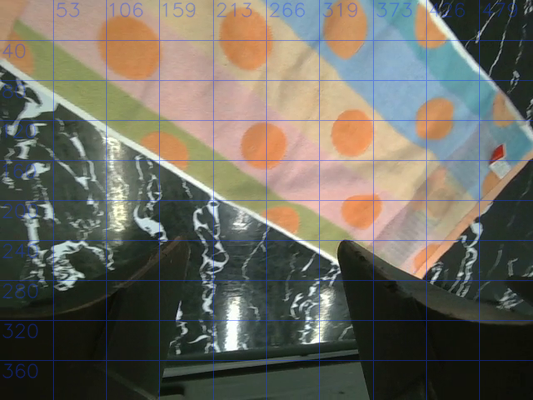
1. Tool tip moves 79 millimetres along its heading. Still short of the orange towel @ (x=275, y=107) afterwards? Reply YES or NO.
YES
